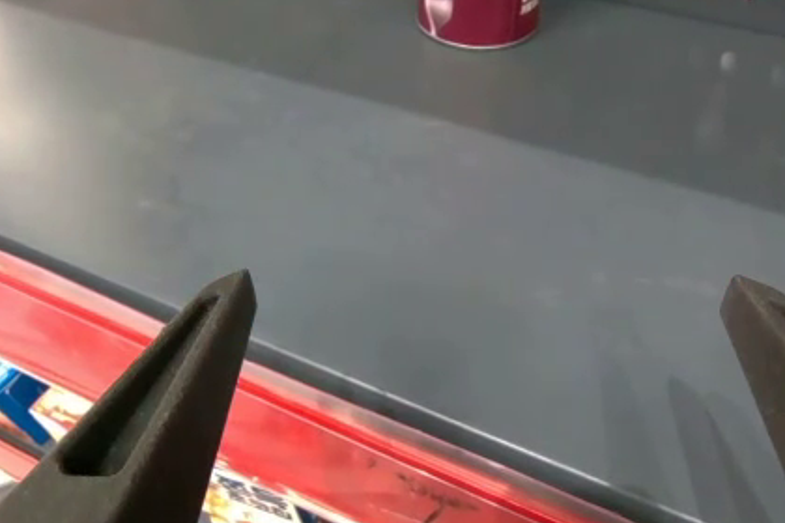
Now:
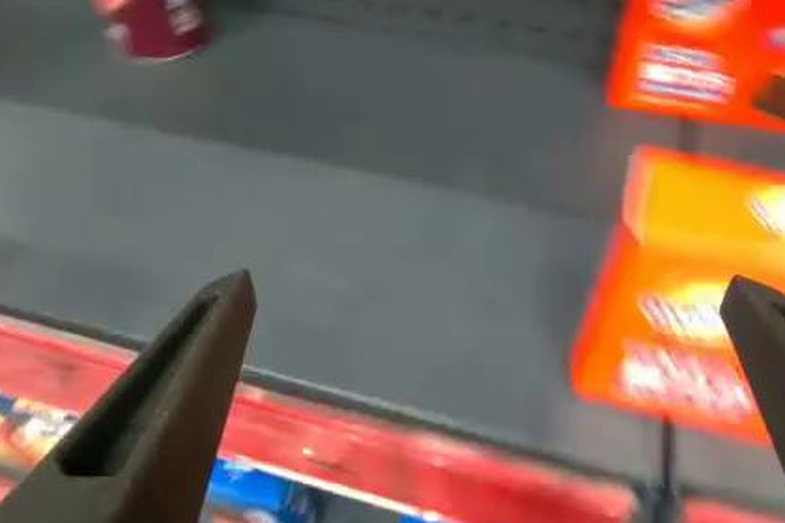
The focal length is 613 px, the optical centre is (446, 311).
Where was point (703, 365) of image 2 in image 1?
out of view
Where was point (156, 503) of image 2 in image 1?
on the gripper
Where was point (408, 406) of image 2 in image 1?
out of view
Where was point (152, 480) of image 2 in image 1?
on the gripper
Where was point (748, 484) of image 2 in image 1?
out of view
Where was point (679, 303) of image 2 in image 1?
out of view
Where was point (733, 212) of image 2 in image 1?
out of view
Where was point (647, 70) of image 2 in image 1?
out of view
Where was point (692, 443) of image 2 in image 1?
out of view
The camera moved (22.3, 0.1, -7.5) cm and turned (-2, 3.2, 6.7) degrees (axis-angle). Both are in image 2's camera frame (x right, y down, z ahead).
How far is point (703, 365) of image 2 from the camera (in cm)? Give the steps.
Match in image 1: out of view, so can't triangulate
Depth ≈ 22.1 cm
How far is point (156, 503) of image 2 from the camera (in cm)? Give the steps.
Match in image 1: it moves with the camera, so can't triangulate
Depth ≈ 7.9 cm
